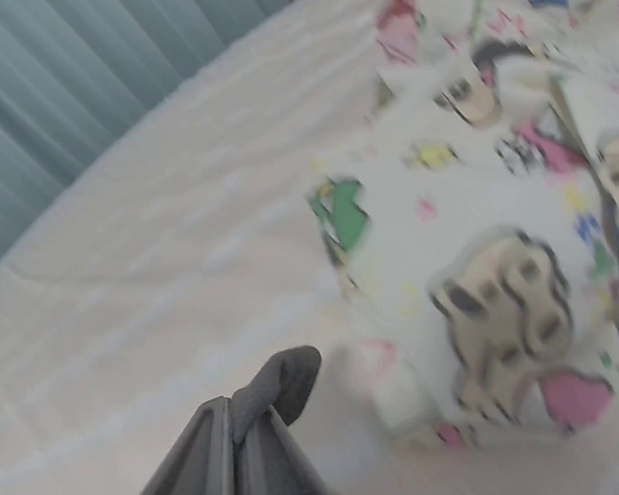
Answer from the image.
[request] distance from camera to pixel (60, 115)?
[reply] about 33.6 inches
[request] Pixel (27, 300) or pixel (395, 220), which one's closer?
[reply] pixel (395, 220)
[request] Between pixel (25, 159) and pixel (302, 278), what's the distance?
[reply] about 53.7 inches
[request] How far is pixel (302, 278) from me, looking through this camera?
[reply] about 6.8 inches
[request] Could you estimate how far pixel (185, 91) is from the camera?
[reply] about 27.1 inches
